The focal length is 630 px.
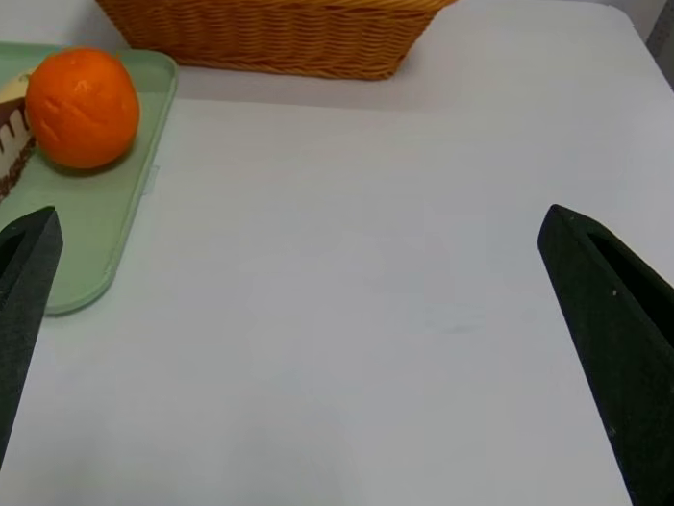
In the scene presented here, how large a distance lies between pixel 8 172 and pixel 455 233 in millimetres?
292

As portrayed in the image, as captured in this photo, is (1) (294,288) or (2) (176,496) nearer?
(2) (176,496)

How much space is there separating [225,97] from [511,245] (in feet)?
0.792

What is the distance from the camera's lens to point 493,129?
492mm

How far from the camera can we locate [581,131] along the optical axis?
500mm

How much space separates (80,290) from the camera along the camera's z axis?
1.126ft

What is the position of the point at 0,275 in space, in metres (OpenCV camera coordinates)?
(-0.052, 0.003, 0.090)

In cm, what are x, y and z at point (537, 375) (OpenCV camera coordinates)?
(10.3, 6.4, 34.5)

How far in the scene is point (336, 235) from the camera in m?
0.399

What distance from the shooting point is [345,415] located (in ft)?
1.032

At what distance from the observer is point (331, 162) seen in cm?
44.6

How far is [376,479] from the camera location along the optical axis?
11.60 inches

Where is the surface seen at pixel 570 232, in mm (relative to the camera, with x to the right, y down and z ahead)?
(40, -4, 115)

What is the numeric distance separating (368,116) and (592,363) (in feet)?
1.314

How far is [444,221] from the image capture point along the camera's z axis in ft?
1.371

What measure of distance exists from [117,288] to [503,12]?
1.528 ft

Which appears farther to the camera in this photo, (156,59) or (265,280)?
(156,59)

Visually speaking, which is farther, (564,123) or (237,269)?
(564,123)

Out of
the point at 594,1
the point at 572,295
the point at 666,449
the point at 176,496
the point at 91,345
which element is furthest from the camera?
the point at 594,1

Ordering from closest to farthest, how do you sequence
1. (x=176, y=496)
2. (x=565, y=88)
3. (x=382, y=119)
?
(x=176, y=496) < (x=382, y=119) < (x=565, y=88)

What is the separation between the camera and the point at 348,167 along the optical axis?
0.444 m

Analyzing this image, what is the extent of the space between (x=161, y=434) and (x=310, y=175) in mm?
210

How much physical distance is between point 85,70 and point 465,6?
1.314ft
